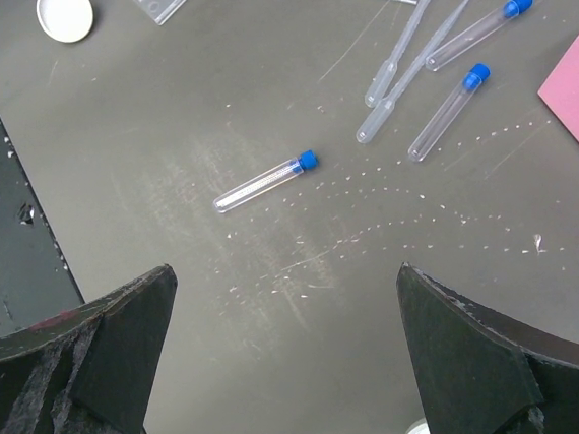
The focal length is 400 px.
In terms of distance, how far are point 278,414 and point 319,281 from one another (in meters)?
0.098

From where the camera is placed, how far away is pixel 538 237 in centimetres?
26.3

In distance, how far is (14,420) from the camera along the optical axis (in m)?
0.063

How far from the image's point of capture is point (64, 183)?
14.17 inches

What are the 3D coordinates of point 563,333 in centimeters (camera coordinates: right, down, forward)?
(17.6, 7.5, 24.9)

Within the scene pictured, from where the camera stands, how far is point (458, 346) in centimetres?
9.6

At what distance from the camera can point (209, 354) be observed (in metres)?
0.298

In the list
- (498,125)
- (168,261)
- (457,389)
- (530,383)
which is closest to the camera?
(530,383)

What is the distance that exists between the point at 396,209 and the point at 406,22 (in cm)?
15.3

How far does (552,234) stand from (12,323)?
0.426 m

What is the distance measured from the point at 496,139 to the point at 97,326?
0.284 meters

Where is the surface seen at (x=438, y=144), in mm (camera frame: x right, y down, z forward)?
(110, -53, 292)

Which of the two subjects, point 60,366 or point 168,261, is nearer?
point 60,366

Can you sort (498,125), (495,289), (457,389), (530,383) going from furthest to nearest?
(498,125), (495,289), (457,389), (530,383)

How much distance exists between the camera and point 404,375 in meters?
0.265

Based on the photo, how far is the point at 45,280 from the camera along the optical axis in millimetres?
341

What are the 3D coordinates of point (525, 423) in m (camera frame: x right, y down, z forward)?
(0.042, 0.037, 0.069)

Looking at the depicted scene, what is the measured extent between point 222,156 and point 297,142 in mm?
63

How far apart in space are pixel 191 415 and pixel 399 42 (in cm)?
32.7

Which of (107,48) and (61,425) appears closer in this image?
(61,425)

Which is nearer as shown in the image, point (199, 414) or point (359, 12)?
point (199, 414)

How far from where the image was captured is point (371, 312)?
10.96 inches

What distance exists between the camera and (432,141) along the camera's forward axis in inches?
11.52
